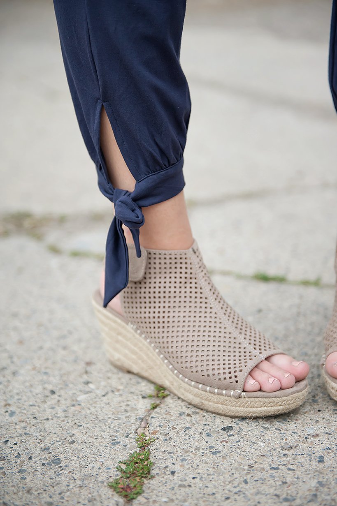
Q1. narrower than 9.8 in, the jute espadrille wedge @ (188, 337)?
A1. Yep

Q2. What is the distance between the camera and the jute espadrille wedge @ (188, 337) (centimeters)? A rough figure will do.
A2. About 70 cm

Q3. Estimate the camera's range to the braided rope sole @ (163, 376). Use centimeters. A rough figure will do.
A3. About 72 cm

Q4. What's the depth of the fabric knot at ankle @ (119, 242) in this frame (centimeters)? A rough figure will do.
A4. About 70 cm

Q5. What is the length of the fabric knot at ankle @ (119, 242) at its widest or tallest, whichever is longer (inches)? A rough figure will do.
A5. About 4 in

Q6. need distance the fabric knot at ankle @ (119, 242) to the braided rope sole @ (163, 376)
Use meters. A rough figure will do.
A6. About 0.14 m

